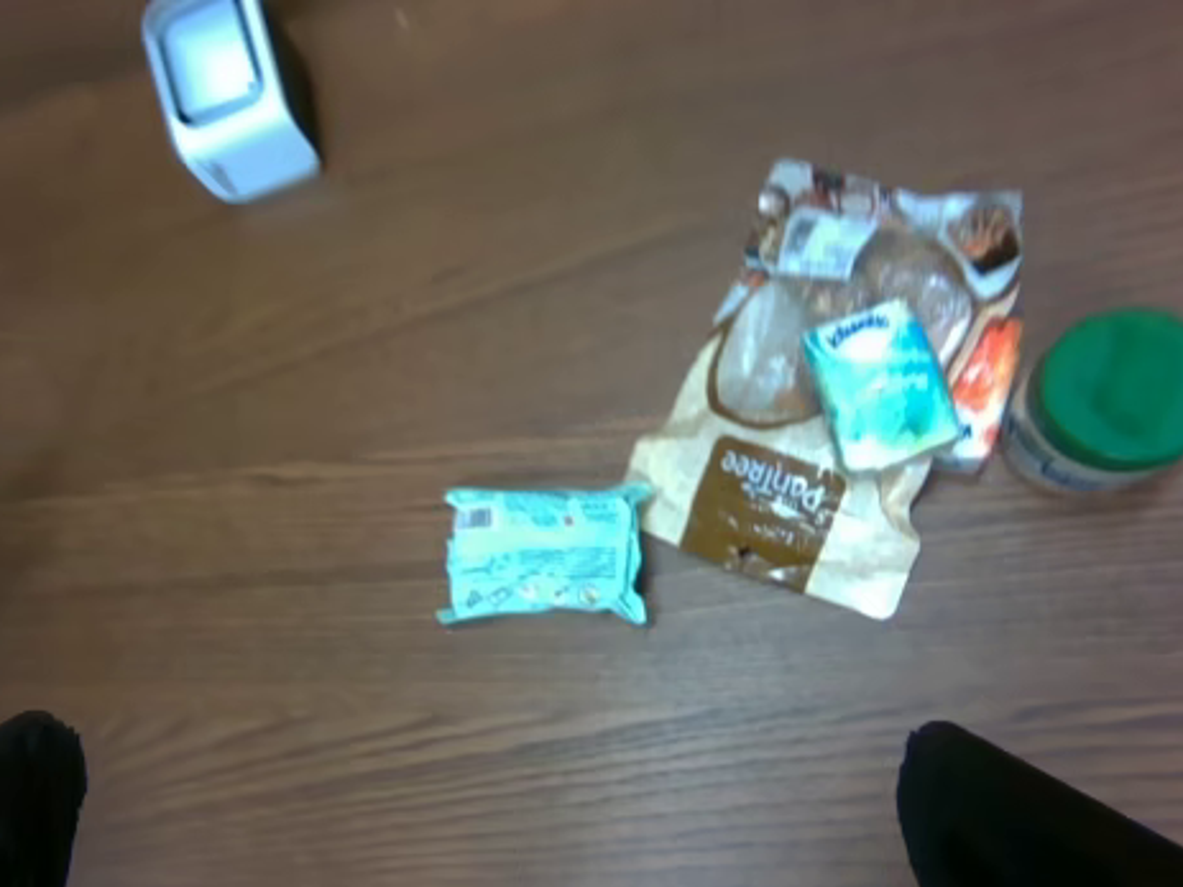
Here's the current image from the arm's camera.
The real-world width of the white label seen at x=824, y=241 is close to 4.3cm.
